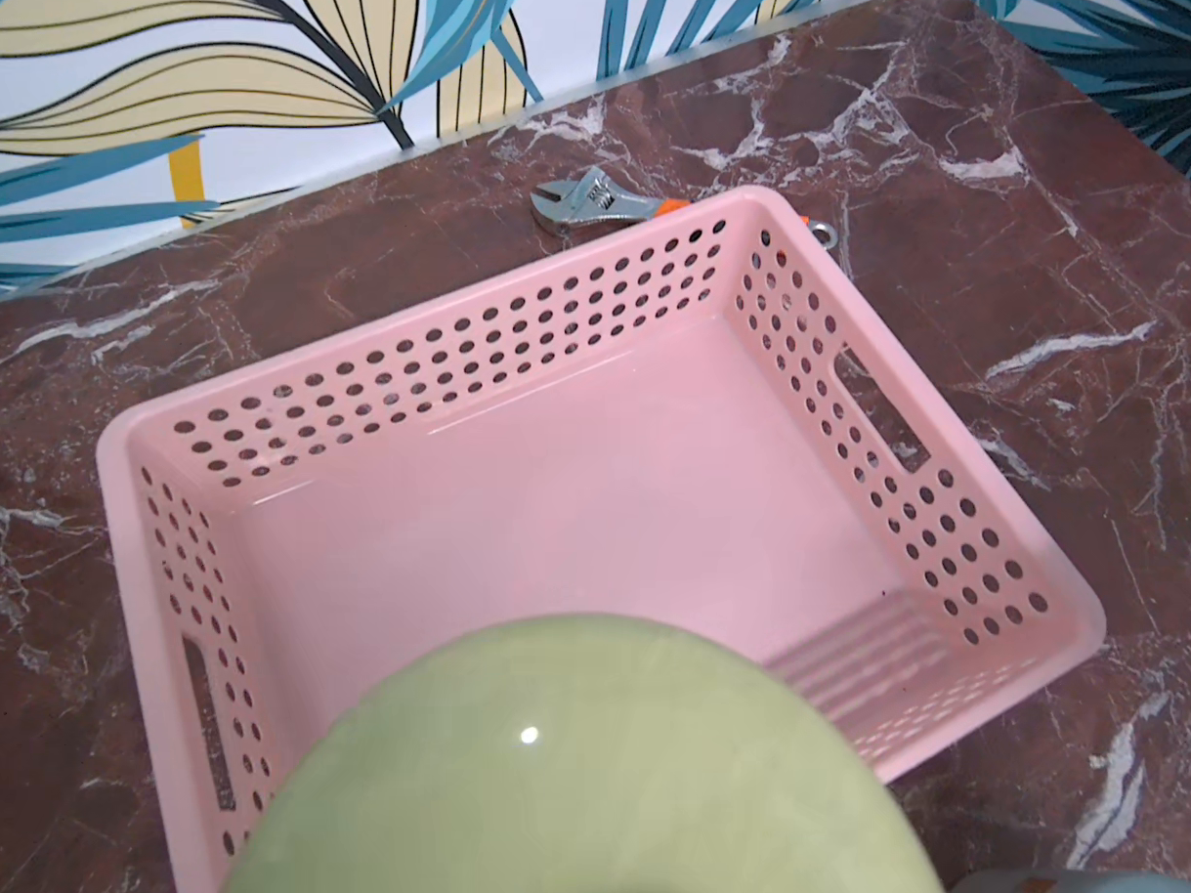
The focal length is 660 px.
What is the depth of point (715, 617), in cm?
33.5
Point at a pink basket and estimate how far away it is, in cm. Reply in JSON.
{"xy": [651, 431], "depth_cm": 37.6}
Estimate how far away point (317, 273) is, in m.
0.42
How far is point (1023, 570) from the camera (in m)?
0.27
